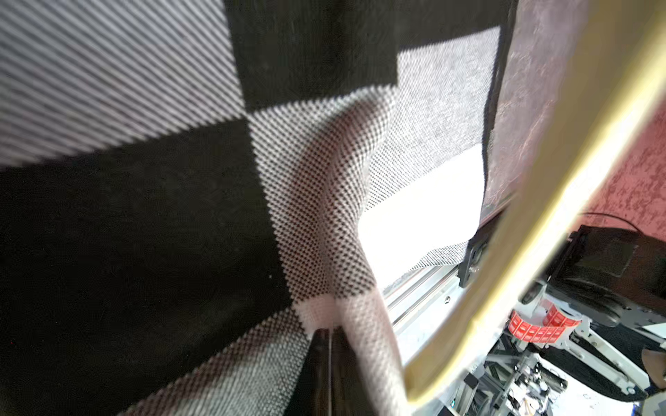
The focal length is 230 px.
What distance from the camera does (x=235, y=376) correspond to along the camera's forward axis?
0.091 meters

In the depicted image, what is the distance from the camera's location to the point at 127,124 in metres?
0.055

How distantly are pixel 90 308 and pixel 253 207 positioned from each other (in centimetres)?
5.2

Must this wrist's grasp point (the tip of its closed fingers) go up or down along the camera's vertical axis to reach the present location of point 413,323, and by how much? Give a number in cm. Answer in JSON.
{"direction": "down", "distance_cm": 7.2}

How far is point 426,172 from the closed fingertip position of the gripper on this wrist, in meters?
0.114

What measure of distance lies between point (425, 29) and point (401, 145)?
5.2 cm

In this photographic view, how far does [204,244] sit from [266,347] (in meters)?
0.051

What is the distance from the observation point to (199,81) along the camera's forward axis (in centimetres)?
5.9

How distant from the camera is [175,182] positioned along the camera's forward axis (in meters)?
0.065

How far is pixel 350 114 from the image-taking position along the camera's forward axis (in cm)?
8.3

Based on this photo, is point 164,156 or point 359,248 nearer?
point 164,156

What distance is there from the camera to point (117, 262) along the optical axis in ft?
0.216

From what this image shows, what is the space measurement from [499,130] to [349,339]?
9.85 inches

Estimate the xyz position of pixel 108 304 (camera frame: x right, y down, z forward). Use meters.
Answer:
(-0.065, 0.027, 0.069)

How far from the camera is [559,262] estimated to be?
26.9 centimetres

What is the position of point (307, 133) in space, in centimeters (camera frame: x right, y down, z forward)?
(-0.8, -2.4, 8.3)

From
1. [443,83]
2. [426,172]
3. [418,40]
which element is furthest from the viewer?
[426,172]

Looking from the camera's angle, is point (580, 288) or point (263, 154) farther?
point (580, 288)

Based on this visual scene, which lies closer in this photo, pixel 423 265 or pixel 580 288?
pixel 423 265

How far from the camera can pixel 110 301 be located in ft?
0.225

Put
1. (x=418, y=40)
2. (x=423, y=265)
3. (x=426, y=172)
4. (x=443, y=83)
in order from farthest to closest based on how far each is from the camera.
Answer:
(x=423, y=265) > (x=426, y=172) > (x=443, y=83) > (x=418, y=40)

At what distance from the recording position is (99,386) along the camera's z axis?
73 millimetres

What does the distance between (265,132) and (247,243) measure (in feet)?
0.125

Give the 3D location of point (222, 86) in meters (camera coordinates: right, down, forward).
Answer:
(-0.029, -0.030, 0.062)

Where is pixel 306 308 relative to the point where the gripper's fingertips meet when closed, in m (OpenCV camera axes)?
(-0.011, -0.009, 0.007)

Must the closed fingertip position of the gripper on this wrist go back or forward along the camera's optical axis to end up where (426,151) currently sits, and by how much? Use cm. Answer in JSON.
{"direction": "forward", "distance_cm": 5.3}

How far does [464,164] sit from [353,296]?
0.502ft
